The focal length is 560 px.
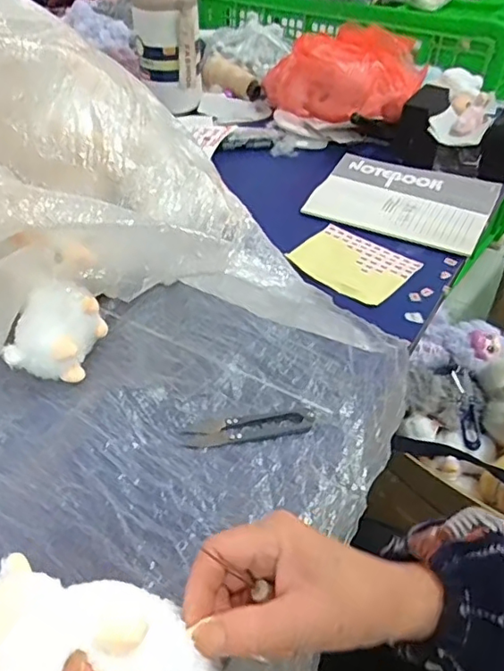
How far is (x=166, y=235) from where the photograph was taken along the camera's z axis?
39.8cm

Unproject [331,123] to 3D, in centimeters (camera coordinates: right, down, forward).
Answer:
(11.2, -30.1, 80.7)

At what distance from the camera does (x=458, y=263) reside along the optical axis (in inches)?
23.90

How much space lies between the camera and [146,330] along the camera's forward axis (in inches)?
20.19

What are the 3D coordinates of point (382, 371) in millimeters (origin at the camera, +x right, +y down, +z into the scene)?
(106, 30, 455)

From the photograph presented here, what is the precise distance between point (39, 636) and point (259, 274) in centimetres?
25.5

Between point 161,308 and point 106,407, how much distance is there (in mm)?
135

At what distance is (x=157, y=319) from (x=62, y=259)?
105 millimetres

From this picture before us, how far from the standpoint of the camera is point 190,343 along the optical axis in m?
0.492

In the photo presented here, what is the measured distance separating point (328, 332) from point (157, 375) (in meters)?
0.146

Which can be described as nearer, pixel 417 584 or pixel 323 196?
pixel 417 584

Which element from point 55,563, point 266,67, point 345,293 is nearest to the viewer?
point 55,563

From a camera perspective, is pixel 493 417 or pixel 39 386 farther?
pixel 493 417

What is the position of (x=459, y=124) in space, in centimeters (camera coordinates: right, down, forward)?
(27.3, -27.7, 75.2)

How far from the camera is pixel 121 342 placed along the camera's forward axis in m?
0.494

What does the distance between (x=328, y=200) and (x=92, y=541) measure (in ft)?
1.563

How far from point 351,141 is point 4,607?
28.60 inches

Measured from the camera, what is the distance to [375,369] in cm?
46.0

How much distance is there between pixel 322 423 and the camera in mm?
439

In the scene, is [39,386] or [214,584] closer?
[214,584]

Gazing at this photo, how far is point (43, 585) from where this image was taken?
261 millimetres

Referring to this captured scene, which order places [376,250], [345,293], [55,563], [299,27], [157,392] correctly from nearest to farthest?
[55,563] → [157,392] → [345,293] → [376,250] → [299,27]

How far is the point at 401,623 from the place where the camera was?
278 mm
